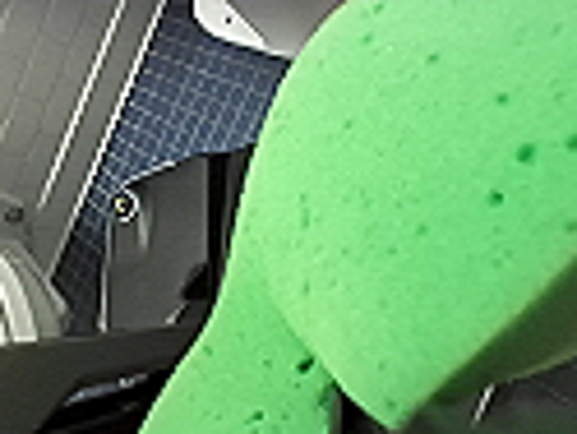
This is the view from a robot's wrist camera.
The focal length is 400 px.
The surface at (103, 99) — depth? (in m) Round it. 1.18 m
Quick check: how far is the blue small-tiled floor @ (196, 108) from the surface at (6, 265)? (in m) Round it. 0.57 m
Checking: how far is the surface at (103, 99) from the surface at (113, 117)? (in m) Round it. 0.06 m
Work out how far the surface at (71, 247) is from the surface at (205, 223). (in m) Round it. 0.84 m
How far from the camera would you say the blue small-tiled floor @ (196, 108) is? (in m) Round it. 1.06 m
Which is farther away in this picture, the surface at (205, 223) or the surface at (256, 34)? The surface at (256, 34)
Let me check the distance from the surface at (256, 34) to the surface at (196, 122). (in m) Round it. 0.27 m
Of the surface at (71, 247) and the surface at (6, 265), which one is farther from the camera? The surface at (71, 247)
